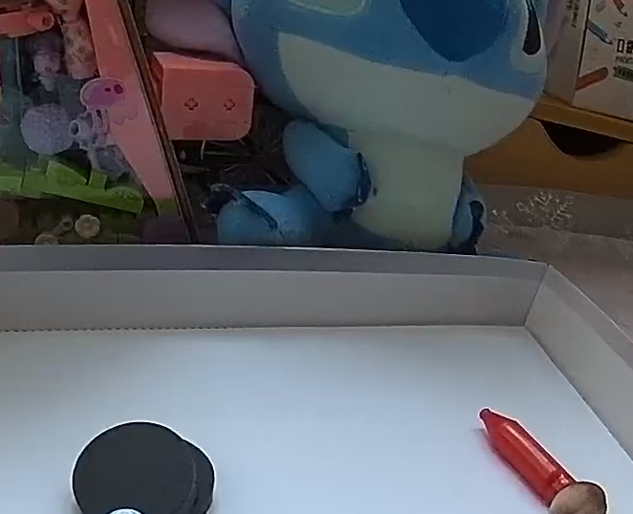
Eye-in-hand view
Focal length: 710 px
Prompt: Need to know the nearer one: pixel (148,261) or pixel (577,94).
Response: pixel (148,261)

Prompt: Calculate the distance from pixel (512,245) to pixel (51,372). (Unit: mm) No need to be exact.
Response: 268

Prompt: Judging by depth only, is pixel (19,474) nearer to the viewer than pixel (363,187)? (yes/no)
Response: Yes.

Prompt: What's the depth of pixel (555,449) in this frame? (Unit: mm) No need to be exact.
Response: 250

